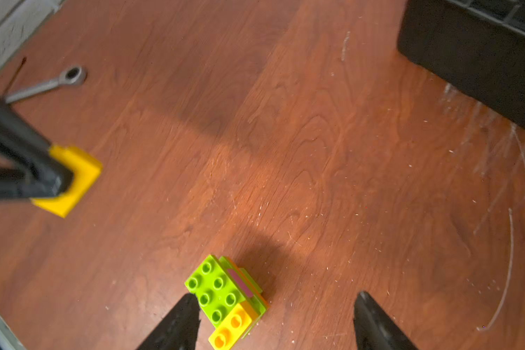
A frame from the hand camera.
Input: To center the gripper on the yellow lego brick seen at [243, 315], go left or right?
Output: That's left.
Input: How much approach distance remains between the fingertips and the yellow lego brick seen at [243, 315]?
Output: Around 0.05 meters forward.
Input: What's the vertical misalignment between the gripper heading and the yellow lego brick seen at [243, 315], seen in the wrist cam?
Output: About 0.08 meters down.
